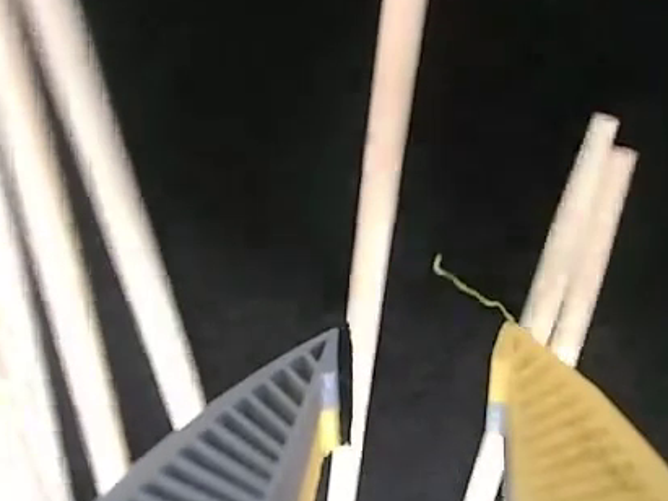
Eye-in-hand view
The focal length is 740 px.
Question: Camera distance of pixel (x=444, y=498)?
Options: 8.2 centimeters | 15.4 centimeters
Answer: 15.4 centimeters

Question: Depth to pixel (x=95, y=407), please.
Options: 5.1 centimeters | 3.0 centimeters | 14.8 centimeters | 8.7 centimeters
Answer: 14.8 centimeters

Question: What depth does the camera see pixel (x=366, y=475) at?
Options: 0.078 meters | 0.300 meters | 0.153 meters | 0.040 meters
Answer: 0.153 meters

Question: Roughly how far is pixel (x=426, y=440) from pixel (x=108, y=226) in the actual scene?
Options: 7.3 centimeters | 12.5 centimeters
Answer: 7.3 centimeters

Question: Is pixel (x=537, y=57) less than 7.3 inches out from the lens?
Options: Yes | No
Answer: Yes

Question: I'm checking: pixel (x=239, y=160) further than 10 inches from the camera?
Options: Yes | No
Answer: No

